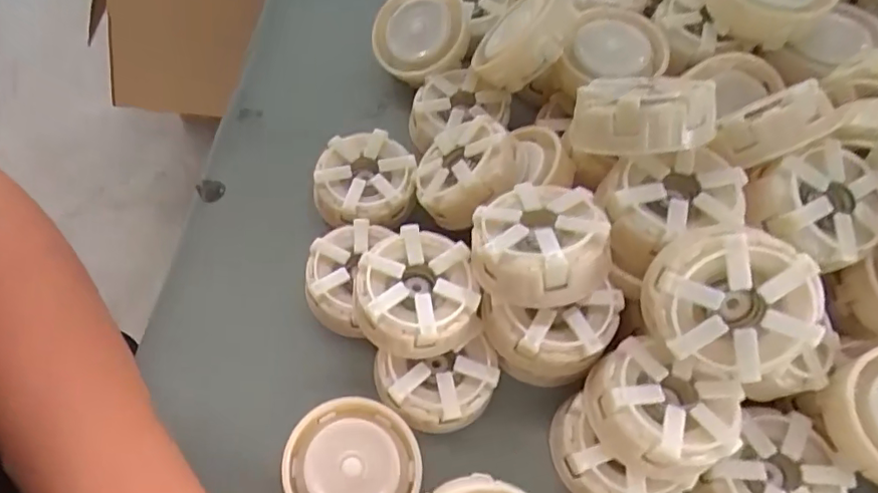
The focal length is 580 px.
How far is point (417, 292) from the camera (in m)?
0.277
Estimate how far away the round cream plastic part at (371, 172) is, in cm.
34.6
